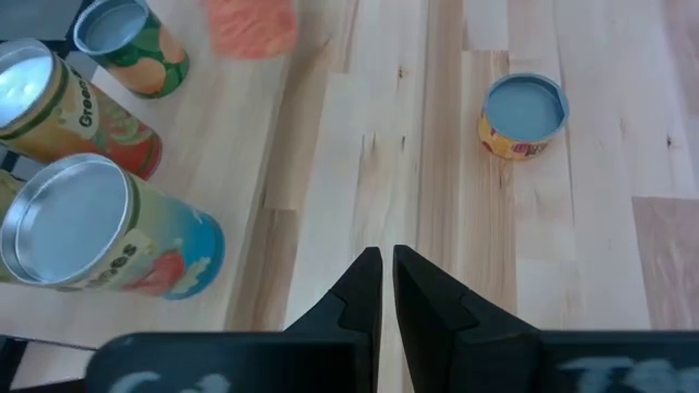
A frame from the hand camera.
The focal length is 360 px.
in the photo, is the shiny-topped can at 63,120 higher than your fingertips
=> yes
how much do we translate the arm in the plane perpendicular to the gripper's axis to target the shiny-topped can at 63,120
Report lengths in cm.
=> left by 19.0 cm and up by 2.8 cm
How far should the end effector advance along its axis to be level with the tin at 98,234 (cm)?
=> 6.2 cm
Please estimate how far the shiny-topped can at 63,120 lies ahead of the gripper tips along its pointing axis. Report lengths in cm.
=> 12.4 cm
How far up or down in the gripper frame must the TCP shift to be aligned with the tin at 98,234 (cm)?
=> down by 2.0 cm
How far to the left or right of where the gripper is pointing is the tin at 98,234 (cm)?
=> left by 13.7 cm
